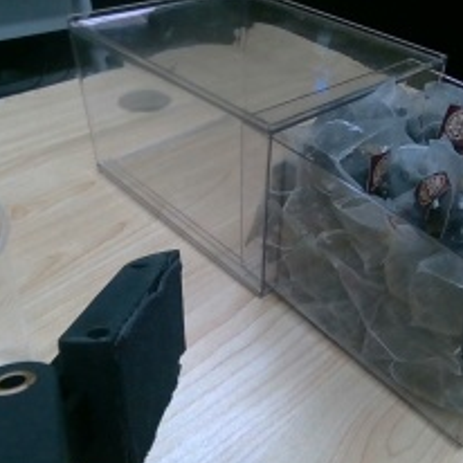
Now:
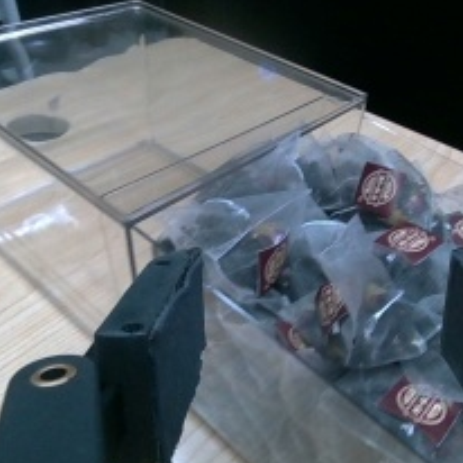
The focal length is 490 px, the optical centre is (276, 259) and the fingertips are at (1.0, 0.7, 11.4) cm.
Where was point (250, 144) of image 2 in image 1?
[352, 90]
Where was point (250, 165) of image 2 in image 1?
[355, 102]
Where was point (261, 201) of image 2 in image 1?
[370, 123]
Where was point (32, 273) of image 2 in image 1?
[154, 206]
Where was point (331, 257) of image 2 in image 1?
[427, 162]
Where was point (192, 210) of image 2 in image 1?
[314, 129]
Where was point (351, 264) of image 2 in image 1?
[445, 166]
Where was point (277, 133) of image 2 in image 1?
[374, 82]
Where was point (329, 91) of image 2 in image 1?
[414, 55]
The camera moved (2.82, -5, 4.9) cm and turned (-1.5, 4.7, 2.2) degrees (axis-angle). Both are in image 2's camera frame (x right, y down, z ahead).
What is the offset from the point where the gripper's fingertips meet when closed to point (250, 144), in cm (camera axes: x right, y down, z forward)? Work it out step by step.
In image 1: (352, 90)
Lens distortion: small
Without the rotation = (352, 90) rotated by (1.5, -4.7, -2.2) degrees = (305, 75)
Disparity in y = 75 - 144 = -69 px
Pixels from centre = 75 - 259 = -184 px
Depth = (focal length * move down - pixels from centre * move ahead) / disparity = (490 * (-5) - (-184) * 4.9) / (-69) = (-2450 - (-901.6)) / (-69) = -1548.4 / (-69) = 22.4 cm
Right of the camera = (x - centre x) * depth / focal length = (250 - 276) * 22.4 / 490 = -1.2 cm
Down from the camera = (y - centre y) * depth / focal length = (144 - 259) * 22.4 / 490 = -5.3 cm
Offset = (right, down, depth) - fingertips = (-1.2, -5.3, 22.4) - (1.0, 0.7, 11.4) = (-2.2, -6.0, 11.0) cm
Between the fingers? no
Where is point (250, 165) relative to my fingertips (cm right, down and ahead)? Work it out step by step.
In image 1: (355, 102)
Lens distortion: small
Without the rotation = (355, 102) rotated by (1.5, -4.7, -2.2) degrees = (308, 87)
Disparity in y = 87 - 165 = -78 px
Pixels from centre = 87 - 259 = -172 px
Depth = (focal length * move down - pixels from centre * move ahead) / disparity = (490 * (-5) - (-172) * 4.9) / (-78) = (-2450 - (-842.8)) / (-78) = -1607.2 / (-78) = 20.6 cm
Right of the camera = (x - centre x) * depth / focal length = (250 - 276) * 20.6 / 490 = -1.1 cm
Down from the camera = (y - centre y) * depth / focal length = (165 - 259) * 20.6 / 490 = -4.0 cm
Offset = (right, down, depth) - fingertips = (-1.1, -4.0, 20.6) - (1.0, 0.7, 11.4) = (-2.1, -4.7, 9.2) cm
Between the fingers? no
